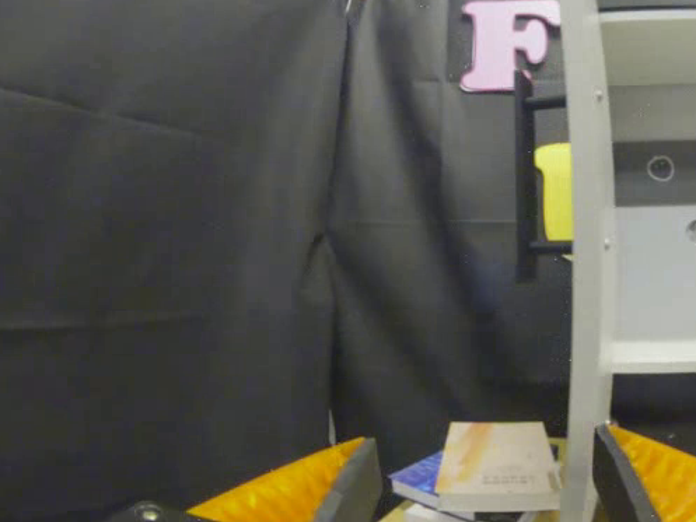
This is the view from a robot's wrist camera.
Find the depth of pixel column 415, row 179. In cm, please.
Answer: 109.5
Now determine: pixel column 440, row 136 or pixel column 608, row 470, which is farther from the camera?
Answer: pixel column 440, row 136
From the camera, how far is pixel column 140, row 287, in cm?
Answer: 78.6
Between pixel column 269, row 420 and pixel column 373, row 251, what's closest to the camera?
Answer: pixel column 269, row 420
What's the depth of pixel column 252, row 461 in this frame, in cm?
Answer: 91.9
Calculate the distance from pixel column 252, row 461 to pixel column 140, row 287. In cm, please.
Answer: 49.1
Let me check the distance from pixel column 608, row 470 to pixel column 373, row 251. In cm, please.
Answer: 102.8
Estimate, in the real 3D scene, the distance from pixel column 415, row 179 to pixel column 269, row 420. In cm, please.
Answer: 75.2
